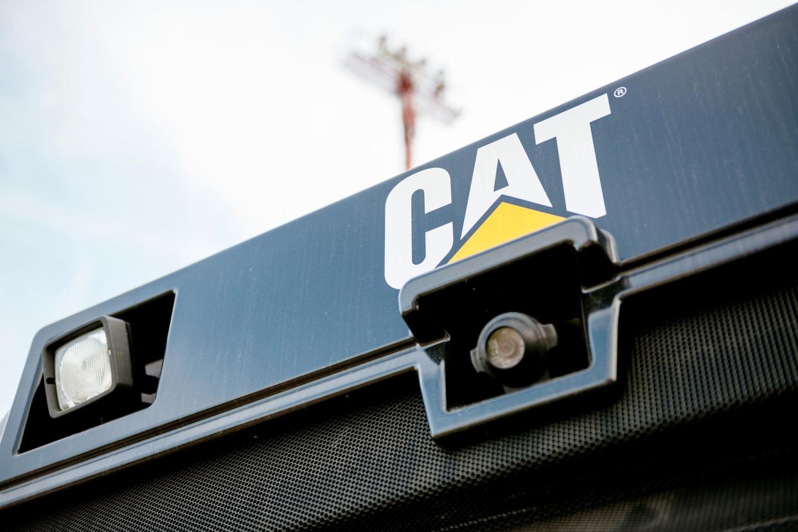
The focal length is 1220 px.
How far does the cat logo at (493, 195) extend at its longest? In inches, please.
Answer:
About 11.6in, I think.
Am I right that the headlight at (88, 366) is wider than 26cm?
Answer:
Nope.
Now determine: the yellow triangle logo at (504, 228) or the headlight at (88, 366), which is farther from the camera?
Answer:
The headlight is the farther one.
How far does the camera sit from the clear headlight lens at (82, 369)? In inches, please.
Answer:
Looks like 61.0in.
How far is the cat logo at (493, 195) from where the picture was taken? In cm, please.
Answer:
Close to 135.5cm.
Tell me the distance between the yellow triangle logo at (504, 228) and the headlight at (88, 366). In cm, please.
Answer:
Best guess: 58.2cm.
